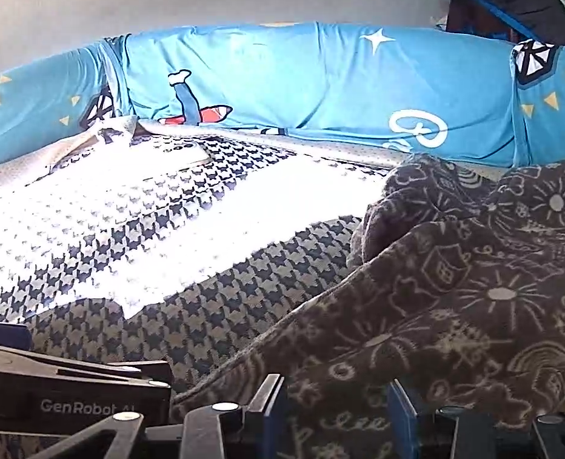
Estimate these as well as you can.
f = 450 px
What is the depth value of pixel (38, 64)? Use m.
Looks like 0.658 m.
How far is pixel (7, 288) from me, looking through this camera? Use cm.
I'd say 37.5 cm.
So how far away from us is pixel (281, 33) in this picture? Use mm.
The camera is 623 mm from pixel (281, 33).
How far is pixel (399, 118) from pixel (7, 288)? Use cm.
About 49.1 cm apart.
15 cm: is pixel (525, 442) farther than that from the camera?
no
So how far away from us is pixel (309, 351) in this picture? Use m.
Maybe 0.243 m.
